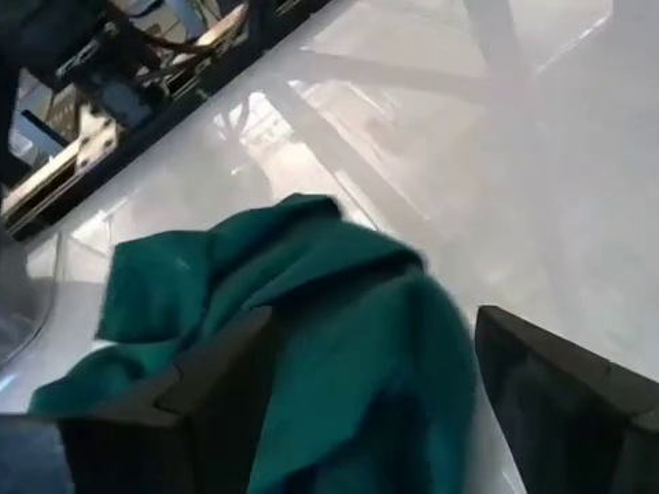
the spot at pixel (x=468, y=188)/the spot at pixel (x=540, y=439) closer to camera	spot at pixel (x=540, y=439)
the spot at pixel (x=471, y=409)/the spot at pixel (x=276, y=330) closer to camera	spot at pixel (x=276, y=330)
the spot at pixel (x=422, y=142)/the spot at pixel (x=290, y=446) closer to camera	spot at pixel (x=290, y=446)
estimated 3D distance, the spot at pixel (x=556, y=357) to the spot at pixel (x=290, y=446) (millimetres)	126
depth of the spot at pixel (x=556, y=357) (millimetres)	77
